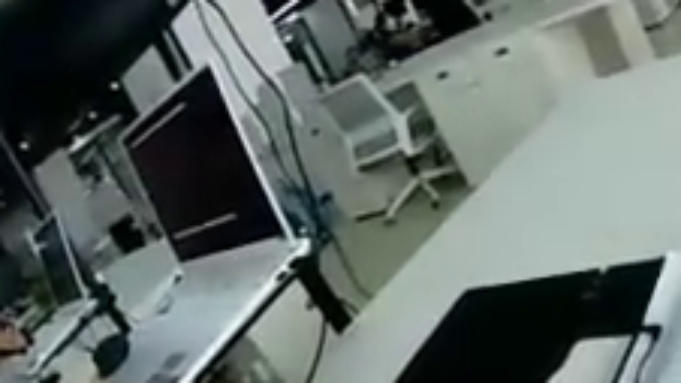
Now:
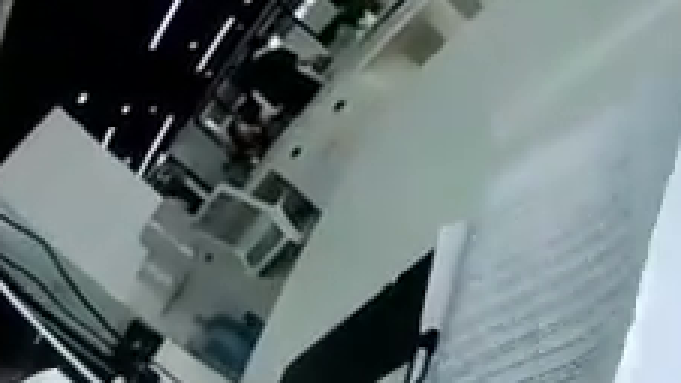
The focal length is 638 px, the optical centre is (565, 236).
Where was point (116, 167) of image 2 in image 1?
[257, 9]
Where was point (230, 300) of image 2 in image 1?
[319, 177]
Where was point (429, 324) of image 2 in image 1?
[656, 320]
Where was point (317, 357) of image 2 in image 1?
[507, 298]
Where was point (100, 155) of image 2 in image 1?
out of view
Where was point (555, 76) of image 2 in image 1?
out of view
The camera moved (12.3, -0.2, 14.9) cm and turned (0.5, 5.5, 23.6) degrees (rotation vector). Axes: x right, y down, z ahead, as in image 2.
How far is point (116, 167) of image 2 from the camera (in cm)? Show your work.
In image 1: (257, 9)
Lens distortion: too large to triangulate
Depth ≈ 374.2 cm
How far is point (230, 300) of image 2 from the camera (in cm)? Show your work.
In image 1: (319, 177)
Lens distortion: too large to triangulate
Depth ≈ 343.2 cm
